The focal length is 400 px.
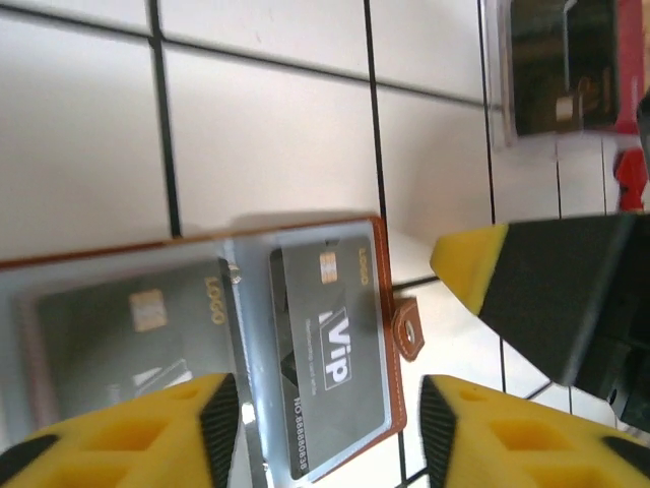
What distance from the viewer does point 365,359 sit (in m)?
0.174

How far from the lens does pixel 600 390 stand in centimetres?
12.8

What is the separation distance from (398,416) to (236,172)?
5.34 inches

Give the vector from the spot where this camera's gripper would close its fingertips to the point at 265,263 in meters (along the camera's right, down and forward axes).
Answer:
(-0.022, -0.028, 0.050)

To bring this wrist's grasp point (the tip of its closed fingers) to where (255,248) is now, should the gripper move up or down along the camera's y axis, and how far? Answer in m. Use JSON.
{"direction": "up", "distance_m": 0.033}

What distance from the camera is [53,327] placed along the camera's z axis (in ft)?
0.343

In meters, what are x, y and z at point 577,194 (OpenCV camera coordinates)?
(0.215, -0.044, 0.336)

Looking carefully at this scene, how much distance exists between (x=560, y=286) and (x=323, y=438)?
104 mm

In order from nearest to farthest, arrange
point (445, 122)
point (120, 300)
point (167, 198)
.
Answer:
point (120, 300), point (167, 198), point (445, 122)

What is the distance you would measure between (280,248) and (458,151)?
140mm

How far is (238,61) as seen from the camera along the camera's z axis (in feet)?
0.491

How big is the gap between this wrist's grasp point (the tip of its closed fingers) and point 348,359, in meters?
0.076

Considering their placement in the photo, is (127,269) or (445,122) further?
(445,122)

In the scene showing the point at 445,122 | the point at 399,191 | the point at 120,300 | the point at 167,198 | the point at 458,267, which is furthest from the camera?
the point at 445,122

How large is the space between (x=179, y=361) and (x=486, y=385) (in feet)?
0.657

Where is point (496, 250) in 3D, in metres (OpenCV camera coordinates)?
(0.062, 0.002, 0.145)

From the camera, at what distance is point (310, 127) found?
170 mm

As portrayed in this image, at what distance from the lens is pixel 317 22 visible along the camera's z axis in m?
0.172

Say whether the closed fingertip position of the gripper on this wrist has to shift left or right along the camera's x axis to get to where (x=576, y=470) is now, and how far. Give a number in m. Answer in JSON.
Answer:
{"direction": "right", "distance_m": 0.035}

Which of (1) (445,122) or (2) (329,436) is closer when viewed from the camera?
(2) (329,436)

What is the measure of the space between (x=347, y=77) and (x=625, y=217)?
0.122 meters

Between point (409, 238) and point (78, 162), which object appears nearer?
point (78, 162)

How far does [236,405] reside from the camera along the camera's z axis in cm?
9.4

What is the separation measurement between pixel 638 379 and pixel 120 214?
0.174 meters

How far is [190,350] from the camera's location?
0.412ft

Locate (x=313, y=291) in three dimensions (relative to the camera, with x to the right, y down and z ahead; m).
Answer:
(-0.004, 0.017, 0.155)

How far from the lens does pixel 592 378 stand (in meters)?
0.130
